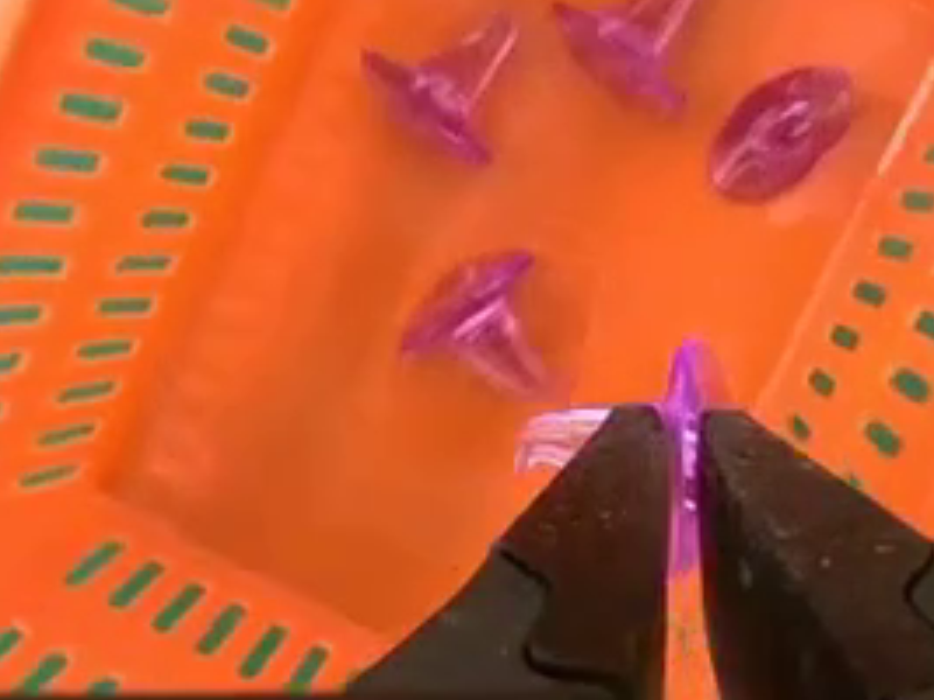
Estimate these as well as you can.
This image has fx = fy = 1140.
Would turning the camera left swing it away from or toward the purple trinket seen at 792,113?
away from

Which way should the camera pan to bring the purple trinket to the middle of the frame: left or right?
right

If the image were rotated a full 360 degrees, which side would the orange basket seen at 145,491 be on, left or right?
left

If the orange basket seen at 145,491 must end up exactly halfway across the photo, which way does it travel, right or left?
right

